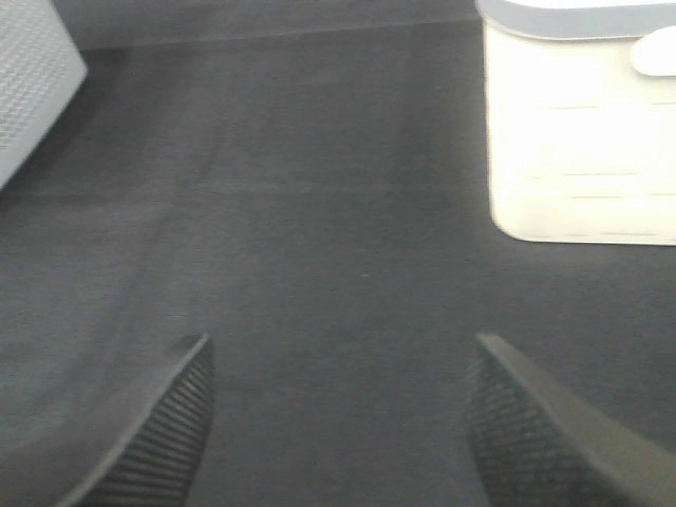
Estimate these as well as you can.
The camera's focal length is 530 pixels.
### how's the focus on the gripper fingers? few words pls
soft, a bit blurry

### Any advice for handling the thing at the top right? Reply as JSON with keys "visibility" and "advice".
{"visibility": "partly out of frame", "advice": "move the camera to see all of it before picking a grasp"}

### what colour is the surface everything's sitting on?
It's dark grey, close to black.

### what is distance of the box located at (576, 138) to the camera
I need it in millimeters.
I'd estimate 336 mm.

